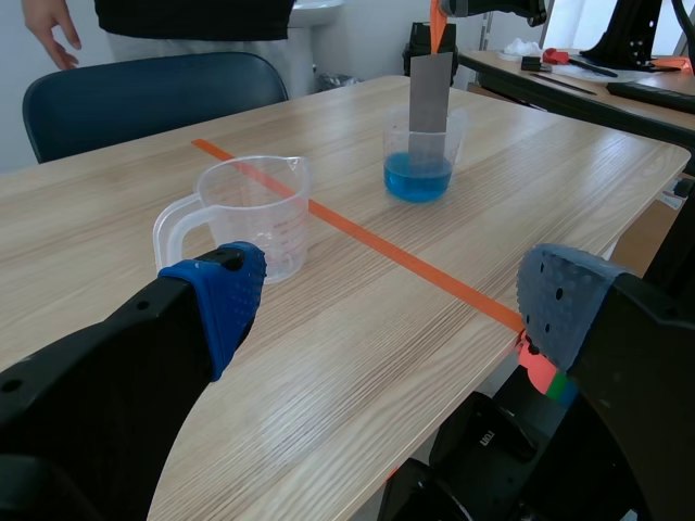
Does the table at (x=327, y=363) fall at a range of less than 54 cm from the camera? yes
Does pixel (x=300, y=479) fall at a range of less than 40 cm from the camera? yes
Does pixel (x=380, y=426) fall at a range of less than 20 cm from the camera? no
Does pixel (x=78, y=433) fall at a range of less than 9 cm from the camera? yes
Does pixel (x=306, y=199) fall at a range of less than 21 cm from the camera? no
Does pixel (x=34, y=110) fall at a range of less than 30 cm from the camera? no
